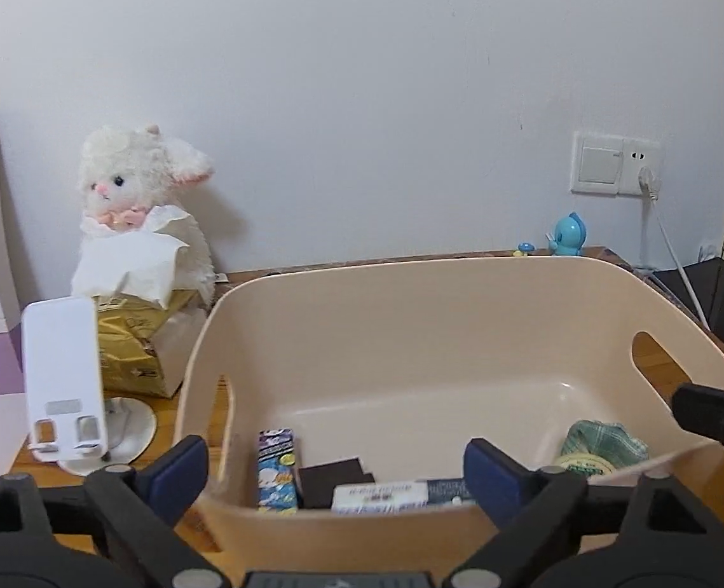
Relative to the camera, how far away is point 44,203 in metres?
0.533

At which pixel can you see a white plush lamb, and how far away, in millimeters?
(134, 196), 449 millimeters

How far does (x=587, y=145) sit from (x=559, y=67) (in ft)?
0.393

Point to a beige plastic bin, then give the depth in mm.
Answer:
[464,304], 349 mm

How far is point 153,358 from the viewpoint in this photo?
370mm

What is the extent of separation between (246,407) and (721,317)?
650mm

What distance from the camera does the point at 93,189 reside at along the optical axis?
0.442 metres

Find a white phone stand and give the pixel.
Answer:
(64,374)

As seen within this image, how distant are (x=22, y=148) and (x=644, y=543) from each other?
2.300 feet

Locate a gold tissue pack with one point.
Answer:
(134, 342)

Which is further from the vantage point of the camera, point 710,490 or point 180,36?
point 180,36

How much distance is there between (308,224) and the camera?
1.999ft

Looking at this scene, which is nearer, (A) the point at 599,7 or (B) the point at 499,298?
(B) the point at 499,298

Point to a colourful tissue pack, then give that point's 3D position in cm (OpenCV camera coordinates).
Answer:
(277,469), at (-5.4, 11.2, 28.6)

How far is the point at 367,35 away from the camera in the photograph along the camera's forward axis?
0.512 meters

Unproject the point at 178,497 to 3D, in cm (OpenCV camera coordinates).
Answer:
(-4.9, 5.4, 11.2)

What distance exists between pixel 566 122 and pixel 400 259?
0.309m

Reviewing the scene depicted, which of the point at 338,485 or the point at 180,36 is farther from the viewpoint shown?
the point at 180,36

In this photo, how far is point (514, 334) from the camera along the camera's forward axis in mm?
364

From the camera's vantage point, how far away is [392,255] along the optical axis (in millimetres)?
646

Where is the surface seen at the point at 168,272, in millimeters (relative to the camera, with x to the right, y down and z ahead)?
(-170, -21, 393)

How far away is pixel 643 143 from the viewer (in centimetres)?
61.0

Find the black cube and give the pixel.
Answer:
(334,475)
